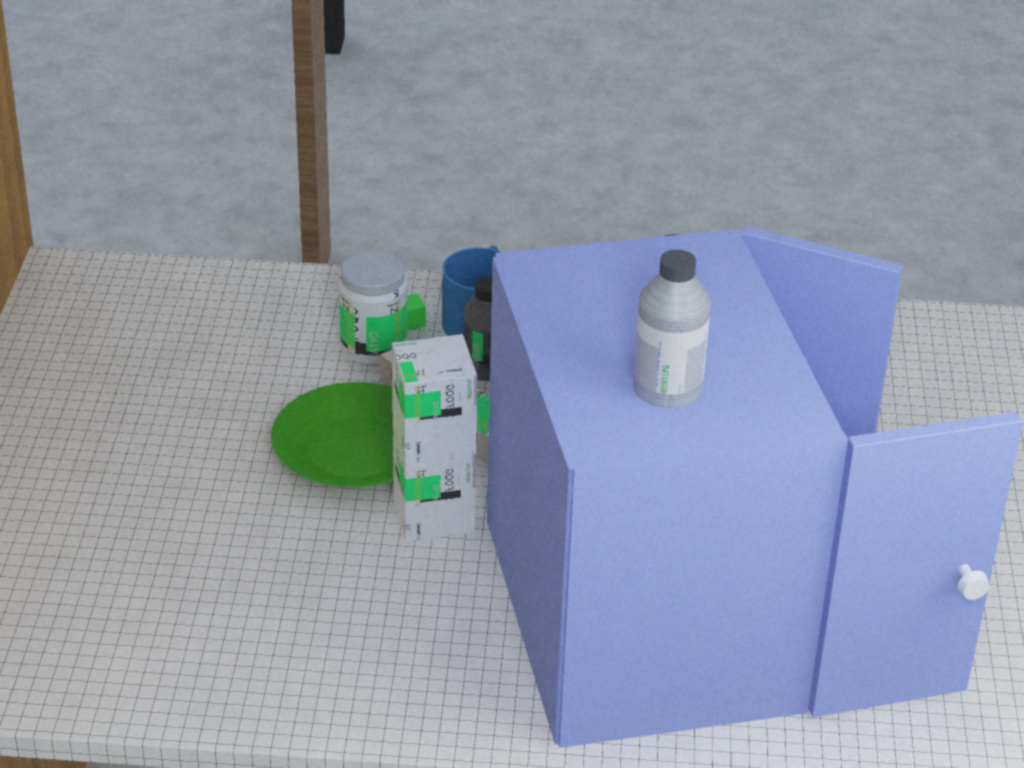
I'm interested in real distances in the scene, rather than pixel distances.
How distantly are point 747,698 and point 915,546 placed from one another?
0.218 m

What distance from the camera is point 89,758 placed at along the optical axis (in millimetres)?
2036

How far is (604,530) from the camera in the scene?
6.151 feet

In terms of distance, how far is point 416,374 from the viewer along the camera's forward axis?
2134 millimetres

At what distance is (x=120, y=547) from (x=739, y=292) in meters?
0.678

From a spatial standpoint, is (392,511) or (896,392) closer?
(392,511)

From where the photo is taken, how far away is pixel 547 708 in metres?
2.048

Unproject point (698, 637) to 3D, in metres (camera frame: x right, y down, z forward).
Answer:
(0.166, 0.226, 1.978)

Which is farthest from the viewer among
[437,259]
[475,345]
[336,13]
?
[336,13]

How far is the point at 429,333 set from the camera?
2.528 metres

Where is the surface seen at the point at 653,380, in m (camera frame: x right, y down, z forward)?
(0.120, -0.003, 1.885)

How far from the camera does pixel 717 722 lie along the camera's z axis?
2.052 metres

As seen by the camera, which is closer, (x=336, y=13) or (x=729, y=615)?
(x=729, y=615)

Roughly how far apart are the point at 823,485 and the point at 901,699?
11.57 inches

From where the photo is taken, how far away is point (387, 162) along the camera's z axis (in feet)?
14.388

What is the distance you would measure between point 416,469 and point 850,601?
1.514ft

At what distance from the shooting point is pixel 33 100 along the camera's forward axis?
14.900 feet
